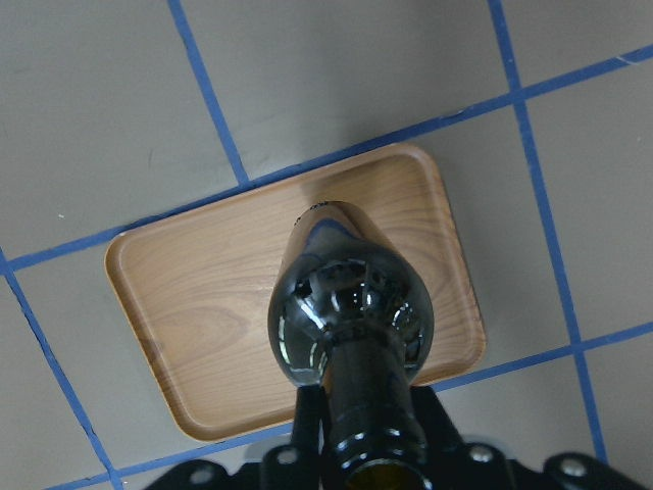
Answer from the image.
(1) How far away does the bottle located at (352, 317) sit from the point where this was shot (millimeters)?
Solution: approximately 184 mm
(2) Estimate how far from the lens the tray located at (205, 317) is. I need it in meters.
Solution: approximately 0.45 m
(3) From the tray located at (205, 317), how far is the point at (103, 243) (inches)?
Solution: approximately 5 in
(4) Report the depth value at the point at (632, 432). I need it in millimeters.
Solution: approximately 466 mm
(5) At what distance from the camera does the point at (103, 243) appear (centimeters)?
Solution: approximately 43 cm
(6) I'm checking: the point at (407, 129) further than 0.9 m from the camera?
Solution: no
